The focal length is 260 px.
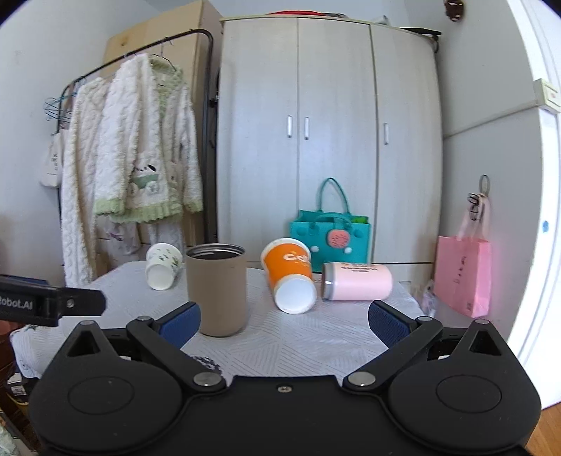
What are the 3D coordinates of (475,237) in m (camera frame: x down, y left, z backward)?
(-0.025, -0.701, -0.763)

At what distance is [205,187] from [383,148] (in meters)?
0.83

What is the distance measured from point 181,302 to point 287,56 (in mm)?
1108

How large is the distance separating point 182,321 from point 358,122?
44.88 inches

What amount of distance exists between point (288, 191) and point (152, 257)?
76.7 centimetres

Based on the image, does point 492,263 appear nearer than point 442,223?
Yes

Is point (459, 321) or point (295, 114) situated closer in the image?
point (459, 321)

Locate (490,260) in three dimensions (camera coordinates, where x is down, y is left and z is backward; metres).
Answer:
(0.053, -0.695, -0.672)

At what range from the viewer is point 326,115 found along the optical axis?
3.343 ft

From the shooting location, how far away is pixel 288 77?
0.98m

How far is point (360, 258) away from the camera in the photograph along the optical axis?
0.96m

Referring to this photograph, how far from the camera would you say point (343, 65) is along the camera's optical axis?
95.3 centimetres

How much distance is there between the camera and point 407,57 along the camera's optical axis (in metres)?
0.92

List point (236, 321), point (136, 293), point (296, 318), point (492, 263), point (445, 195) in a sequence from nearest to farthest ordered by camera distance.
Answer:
point (236, 321)
point (296, 318)
point (136, 293)
point (492, 263)
point (445, 195)

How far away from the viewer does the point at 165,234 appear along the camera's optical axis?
44.26 inches

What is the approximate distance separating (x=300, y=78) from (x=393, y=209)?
0.73m

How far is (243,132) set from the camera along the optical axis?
1.04 metres

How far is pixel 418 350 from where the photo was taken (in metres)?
0.06

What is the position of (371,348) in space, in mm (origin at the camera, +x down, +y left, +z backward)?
(126, -106, -287)

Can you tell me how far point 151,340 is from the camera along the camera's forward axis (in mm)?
69

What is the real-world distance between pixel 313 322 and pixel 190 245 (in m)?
1.07

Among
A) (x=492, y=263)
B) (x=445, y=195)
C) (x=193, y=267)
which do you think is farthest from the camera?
(x=445, y=195)
